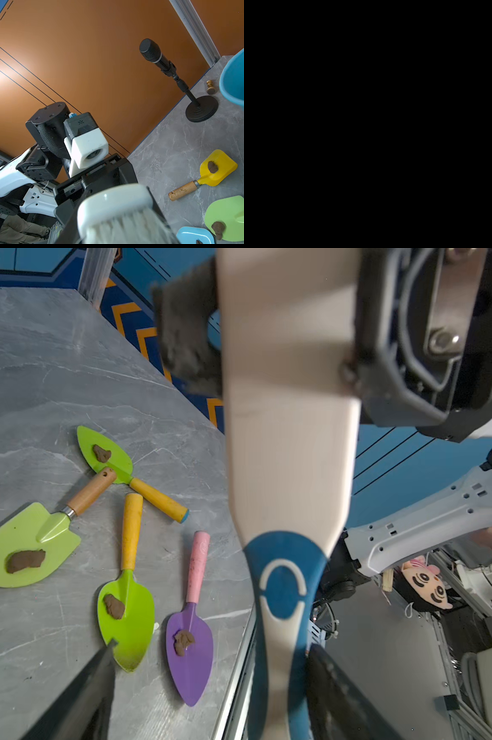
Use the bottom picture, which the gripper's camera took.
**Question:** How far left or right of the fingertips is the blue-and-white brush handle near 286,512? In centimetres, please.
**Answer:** 1.9 cm to the right

